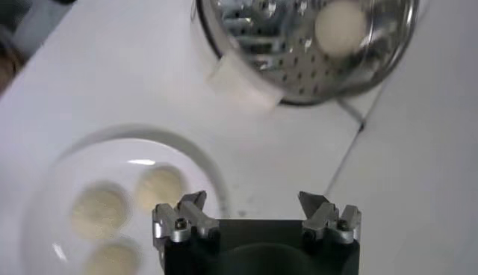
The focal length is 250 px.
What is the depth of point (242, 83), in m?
0.449
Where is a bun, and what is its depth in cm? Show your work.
Pixel: (160, 187)
Opposite edges: (135, 195), (183, 180)
Size in the image = sqrt((183 - 135)**2 + (195 - 180)**2) = 50 px
True size ~ 8.0 cm
Distance = focal length * true size / size in the image = 250 * 8.0 / 50 = 40.0 cm
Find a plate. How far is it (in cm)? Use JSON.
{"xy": [113, 149], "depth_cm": 38.9}
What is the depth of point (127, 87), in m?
0.401
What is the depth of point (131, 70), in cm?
40.4
